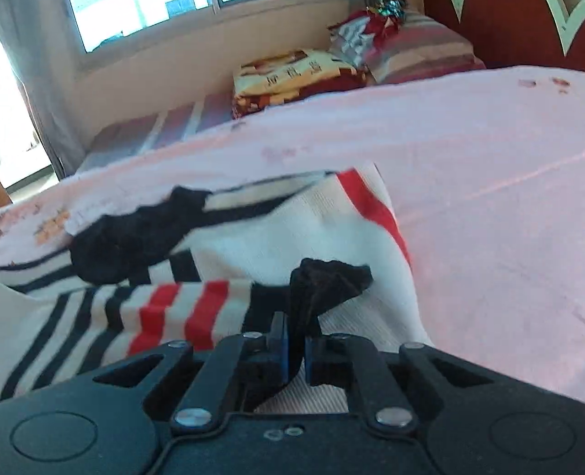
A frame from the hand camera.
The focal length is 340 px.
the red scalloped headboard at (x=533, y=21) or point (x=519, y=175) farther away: red scalloped headboard at (x=533, y=21)
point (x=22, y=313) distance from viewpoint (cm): 24.5
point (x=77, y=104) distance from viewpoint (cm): 157.2
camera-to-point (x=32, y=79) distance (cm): 129.0
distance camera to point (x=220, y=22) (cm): 149.1
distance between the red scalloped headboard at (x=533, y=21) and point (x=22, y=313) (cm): 153.7
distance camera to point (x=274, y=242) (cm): 23.9
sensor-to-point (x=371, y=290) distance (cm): 18.0
